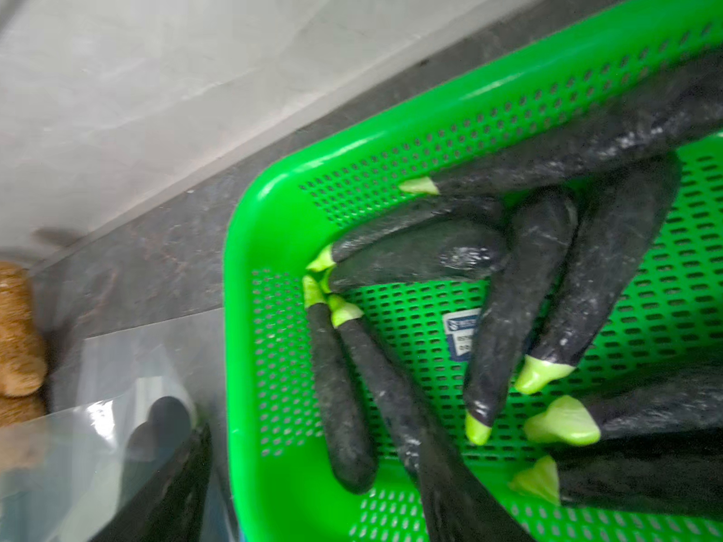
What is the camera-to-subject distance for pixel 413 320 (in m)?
0.263

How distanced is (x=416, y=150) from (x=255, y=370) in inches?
7.25

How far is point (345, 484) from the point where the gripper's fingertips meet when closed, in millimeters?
166

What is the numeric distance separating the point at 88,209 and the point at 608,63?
631 mm

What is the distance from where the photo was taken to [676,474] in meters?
0.180

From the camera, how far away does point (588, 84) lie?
186mm

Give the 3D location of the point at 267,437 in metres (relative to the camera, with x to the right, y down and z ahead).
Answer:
(-0.069, 0.112, 0.211)

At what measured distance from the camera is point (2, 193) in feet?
1.192

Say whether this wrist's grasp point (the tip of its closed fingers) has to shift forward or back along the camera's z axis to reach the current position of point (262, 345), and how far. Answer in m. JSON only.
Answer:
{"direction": "forward", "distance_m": 0.131}

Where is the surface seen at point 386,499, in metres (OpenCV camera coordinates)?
(0.016, 0.154, 0.225)

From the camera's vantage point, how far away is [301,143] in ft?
1.095

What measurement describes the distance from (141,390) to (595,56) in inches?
20.42

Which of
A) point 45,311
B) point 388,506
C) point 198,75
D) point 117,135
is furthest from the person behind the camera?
point 45,311

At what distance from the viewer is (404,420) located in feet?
0.714

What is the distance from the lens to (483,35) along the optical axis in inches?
11.48

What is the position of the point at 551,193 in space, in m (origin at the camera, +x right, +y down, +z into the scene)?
(0.117, -0.045, 0.212)

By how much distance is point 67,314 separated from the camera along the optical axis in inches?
18.01

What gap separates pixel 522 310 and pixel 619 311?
0.061 metres

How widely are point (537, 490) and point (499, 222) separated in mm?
157

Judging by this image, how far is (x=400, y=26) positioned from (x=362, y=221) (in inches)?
7.17

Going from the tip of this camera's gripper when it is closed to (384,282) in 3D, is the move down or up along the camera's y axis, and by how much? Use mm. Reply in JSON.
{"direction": "up", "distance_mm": 42}

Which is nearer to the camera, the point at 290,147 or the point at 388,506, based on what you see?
the point at 388,506

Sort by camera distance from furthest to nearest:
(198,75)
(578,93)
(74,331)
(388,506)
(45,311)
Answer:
(45,311) → (74,331) → (198,75) → (388,506) → (578,93)

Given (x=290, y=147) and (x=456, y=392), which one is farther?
(x=290, y=147)

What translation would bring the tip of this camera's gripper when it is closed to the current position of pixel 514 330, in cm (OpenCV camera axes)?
(10.9, -1.5, 11.5)

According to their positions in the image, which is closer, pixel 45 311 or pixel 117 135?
pixel 117 135

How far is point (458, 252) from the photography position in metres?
0.207
